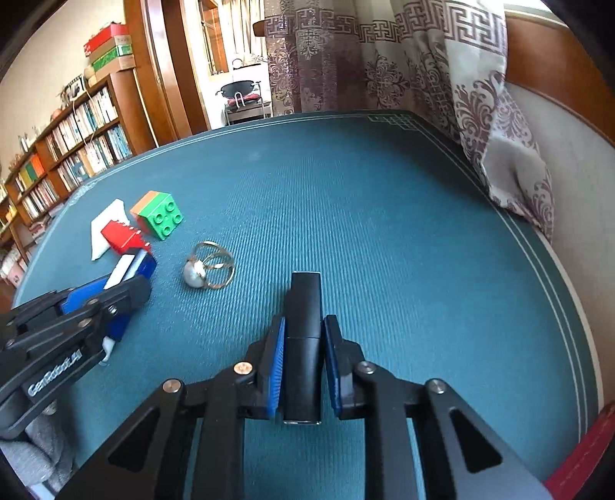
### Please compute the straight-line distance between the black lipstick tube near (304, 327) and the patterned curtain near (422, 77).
381 millimeters

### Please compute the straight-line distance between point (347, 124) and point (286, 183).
177 millimeters

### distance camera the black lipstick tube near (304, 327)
109 millimeters

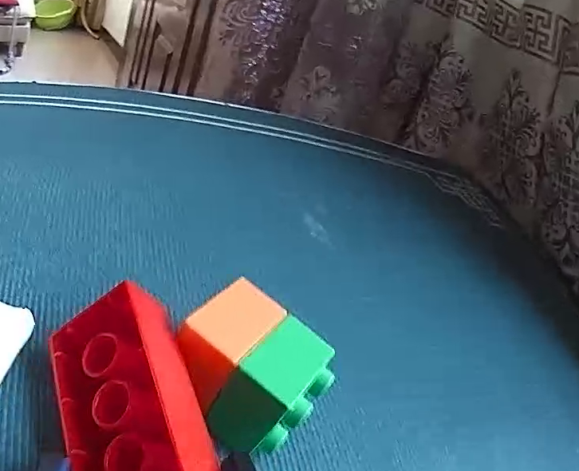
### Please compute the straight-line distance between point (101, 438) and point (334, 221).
198 millimeters

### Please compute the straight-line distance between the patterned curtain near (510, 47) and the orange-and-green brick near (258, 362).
452 millimeters

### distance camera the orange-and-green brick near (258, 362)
129 millimeters

